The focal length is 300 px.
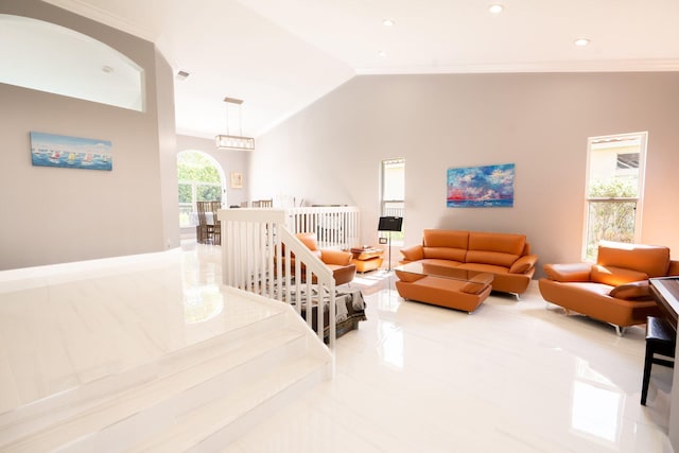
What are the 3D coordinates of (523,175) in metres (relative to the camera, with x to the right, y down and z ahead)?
(3.11, -0.86, 5.11)

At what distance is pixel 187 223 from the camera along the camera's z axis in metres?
9.82

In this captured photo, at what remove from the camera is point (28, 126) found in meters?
4.02

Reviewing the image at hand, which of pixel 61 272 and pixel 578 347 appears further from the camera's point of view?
pixel 61 272

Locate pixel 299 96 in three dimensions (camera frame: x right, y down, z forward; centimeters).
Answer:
(-100, -328, 760)

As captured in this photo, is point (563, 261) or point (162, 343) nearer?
point (162, 343)

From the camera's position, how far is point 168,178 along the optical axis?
17.9ft

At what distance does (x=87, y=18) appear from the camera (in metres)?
4.26

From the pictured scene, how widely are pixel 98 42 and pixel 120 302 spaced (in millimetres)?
3933

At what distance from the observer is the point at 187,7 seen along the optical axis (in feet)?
14.3

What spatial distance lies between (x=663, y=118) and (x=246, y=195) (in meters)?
10.2

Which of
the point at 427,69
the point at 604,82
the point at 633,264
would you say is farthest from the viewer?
the point at 427,69

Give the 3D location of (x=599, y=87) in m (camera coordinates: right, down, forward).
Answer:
(3.83, -2.04, 4.45)

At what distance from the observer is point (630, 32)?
3.49m

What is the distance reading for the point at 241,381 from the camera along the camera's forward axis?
2.10m

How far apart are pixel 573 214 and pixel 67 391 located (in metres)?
6.07

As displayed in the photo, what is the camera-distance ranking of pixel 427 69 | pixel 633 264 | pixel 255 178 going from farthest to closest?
pixel 255 178 → pixel 427 69 → pixel 633 264

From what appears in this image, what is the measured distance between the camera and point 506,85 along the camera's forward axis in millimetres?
5184

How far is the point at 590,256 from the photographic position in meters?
4.69

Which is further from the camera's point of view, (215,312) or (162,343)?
(215,312)

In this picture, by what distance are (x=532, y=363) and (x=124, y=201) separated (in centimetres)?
578

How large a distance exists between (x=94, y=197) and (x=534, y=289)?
6986mm

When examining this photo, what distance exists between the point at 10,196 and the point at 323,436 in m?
4.90
